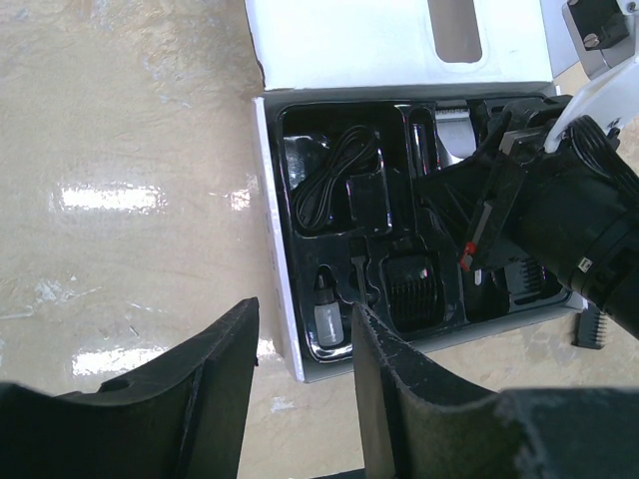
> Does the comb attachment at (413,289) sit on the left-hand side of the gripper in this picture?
no
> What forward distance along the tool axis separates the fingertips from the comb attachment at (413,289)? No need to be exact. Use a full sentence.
For the fingertips to be even with the comb attachment at (413,289), the arm must advance 10 cm.
